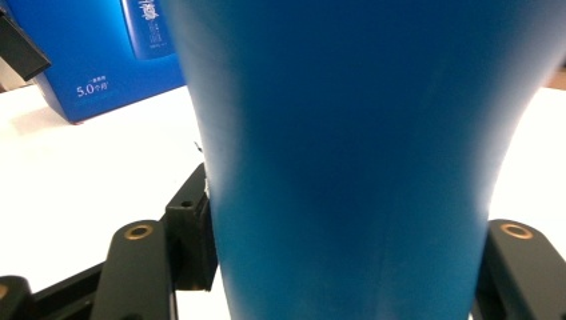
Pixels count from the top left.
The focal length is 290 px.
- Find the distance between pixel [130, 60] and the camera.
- 343 mm
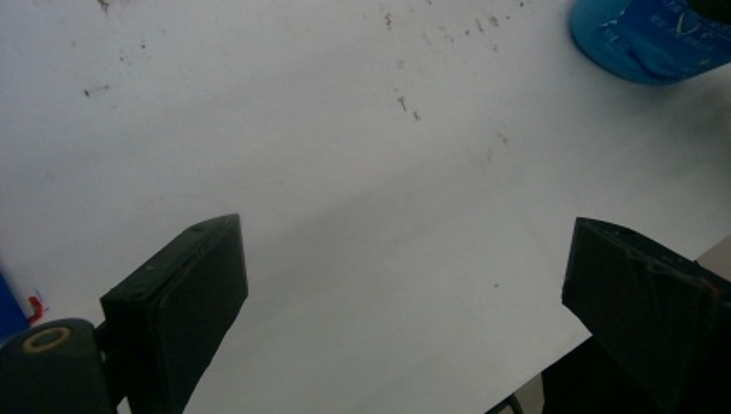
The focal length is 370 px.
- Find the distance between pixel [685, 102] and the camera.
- 239 mm
